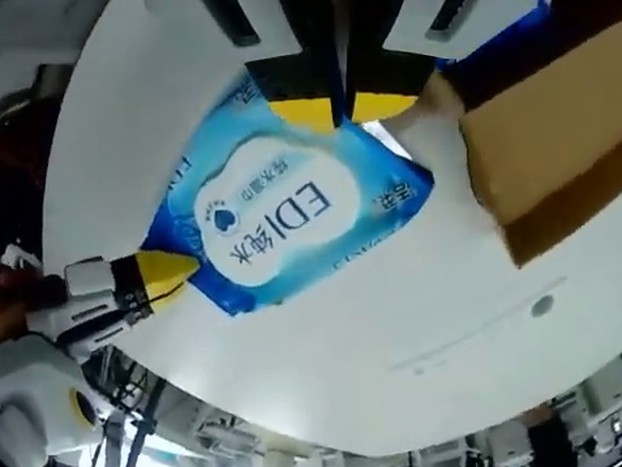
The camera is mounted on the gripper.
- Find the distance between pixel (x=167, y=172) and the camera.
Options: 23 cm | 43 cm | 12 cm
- 23 cm
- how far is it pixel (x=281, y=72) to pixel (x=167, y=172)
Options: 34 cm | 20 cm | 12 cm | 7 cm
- 20 cm
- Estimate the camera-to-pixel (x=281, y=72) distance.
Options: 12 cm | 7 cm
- 7 cm
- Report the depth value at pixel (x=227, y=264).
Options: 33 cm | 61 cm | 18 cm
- 18 cm
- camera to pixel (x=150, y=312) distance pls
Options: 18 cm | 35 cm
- 18 cm
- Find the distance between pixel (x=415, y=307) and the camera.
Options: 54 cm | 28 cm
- 28 cm
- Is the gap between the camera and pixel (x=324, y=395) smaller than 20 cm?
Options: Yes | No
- No
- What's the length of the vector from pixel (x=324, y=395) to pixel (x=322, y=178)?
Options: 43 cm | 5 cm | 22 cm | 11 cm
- 43 cm
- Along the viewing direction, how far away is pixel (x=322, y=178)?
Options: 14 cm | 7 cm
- 14 cm
